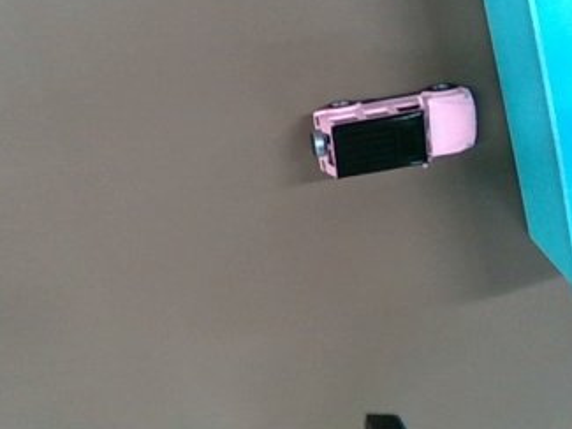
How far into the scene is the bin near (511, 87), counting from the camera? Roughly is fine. 0.54 m
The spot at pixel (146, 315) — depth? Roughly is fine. 0.60 m
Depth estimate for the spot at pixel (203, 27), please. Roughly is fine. 0.52 m
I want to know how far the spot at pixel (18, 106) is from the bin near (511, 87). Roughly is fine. 0.38 m
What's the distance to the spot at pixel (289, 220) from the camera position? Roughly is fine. 0.58 m
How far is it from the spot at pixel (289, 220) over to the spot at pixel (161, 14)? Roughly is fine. 0.20 m
